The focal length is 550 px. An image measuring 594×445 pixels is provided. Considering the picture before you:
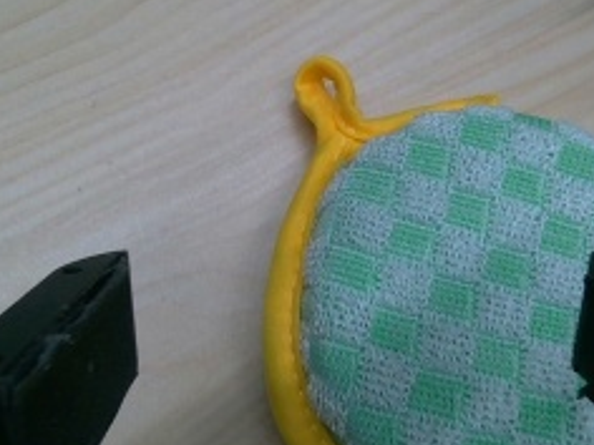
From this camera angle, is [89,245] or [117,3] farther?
[117,3]

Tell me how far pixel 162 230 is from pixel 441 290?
0.078m

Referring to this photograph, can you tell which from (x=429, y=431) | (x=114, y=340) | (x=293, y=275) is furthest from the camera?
(x=293, y=275)

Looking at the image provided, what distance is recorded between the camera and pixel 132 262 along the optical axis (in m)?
0.151

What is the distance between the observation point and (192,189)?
0.523 ft

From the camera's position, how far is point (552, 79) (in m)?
0.182

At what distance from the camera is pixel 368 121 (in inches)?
6.21

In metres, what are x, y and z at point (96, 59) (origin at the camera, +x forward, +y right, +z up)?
(0.171, -0.061, 0.050)

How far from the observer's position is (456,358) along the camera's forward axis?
120mm

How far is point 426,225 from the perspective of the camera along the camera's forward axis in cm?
13.1

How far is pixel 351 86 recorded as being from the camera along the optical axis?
15.8 cm

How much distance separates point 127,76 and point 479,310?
12.3cm

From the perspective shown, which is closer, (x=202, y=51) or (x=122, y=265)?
(x=122, y=265)

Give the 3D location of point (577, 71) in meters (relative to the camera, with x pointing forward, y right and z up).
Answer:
(0.183, 0.094, 0.051)

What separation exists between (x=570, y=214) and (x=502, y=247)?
2.0 cm

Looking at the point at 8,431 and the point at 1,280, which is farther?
the point at 1,280

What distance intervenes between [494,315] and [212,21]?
12.5 centimetres

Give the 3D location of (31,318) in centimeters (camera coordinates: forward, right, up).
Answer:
(7.3, -3.5, -1.3)

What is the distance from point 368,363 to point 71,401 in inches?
2.58

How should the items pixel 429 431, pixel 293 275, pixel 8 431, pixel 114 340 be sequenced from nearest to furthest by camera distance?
pixel 8 431, pixel 114 340, pixel 429 431, pixel 293 275

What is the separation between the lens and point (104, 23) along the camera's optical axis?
0.176 metres

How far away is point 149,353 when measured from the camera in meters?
0.143

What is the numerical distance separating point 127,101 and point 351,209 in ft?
0.264
